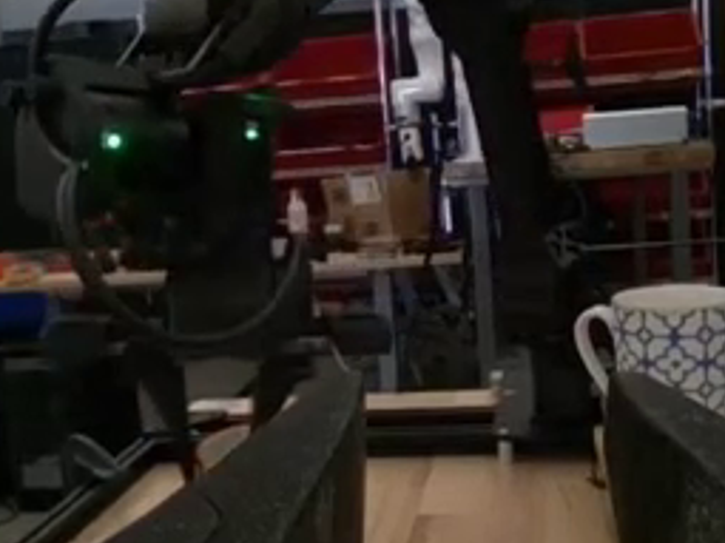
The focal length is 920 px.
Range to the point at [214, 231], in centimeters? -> Around 46.7 cm.
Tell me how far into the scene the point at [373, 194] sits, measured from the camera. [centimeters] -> Around 269.9 cm.
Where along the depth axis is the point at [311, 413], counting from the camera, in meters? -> Around 0.093 m.
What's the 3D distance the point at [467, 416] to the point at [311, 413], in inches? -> Around 30.2 in.
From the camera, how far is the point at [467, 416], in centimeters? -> Around 84.3 cm.
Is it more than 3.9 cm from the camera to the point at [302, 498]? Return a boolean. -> True
